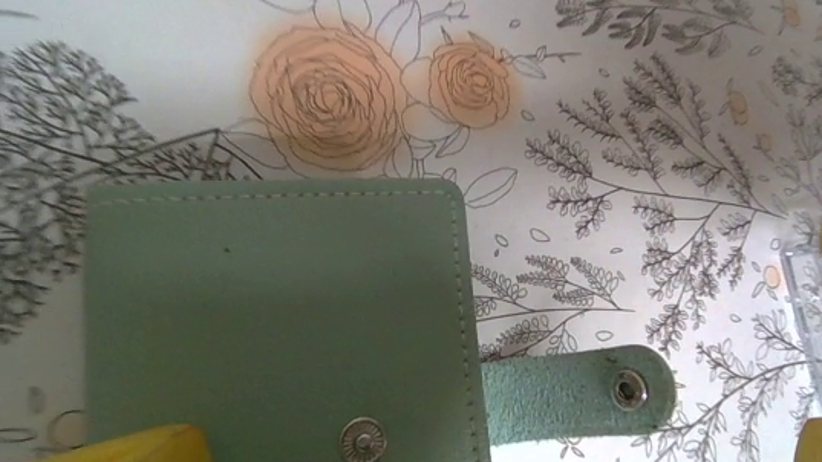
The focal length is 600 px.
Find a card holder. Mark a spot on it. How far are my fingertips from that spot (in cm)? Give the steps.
Where the fingertips would meet: pixel (504, 448), depth ≈ 9.4 cm
Card holder: pixel (274, 369), depth ≈ 11.3 cm
Ahead = object depth - fingertip depth = 11.3 - 9.4 = 1.9 cm
Right of the fingertips ≈ -4.3 cm
Down from the fingertips ≈ -0.8 cm
Total distance = √(ahead² + right² + down²) = √(1.9² + (-4.3)² + (-0.8)²) = 4.8 cm
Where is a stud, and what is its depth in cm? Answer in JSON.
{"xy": [363, 441], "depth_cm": 11.6}
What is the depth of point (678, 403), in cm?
19.2
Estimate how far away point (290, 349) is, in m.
0.114
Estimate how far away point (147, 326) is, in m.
0.108
